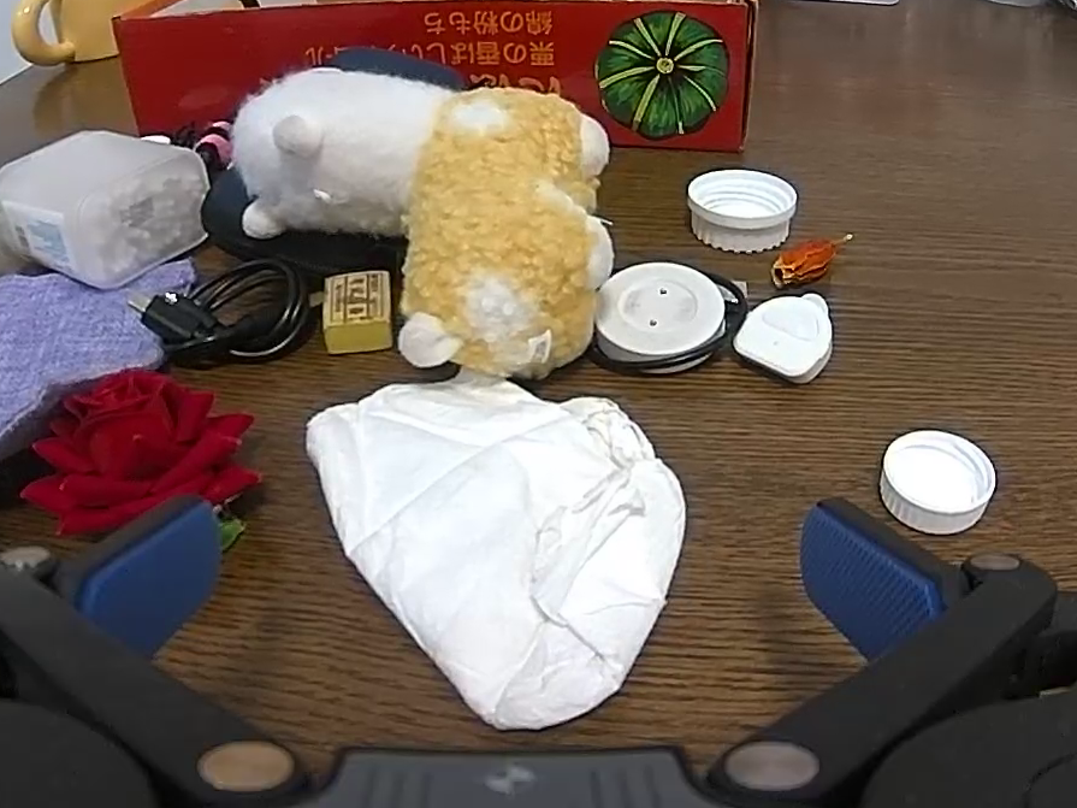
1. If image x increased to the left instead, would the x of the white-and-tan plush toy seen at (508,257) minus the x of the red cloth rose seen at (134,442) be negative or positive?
negative
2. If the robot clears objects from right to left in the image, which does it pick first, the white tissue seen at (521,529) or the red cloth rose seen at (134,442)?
the white tissue
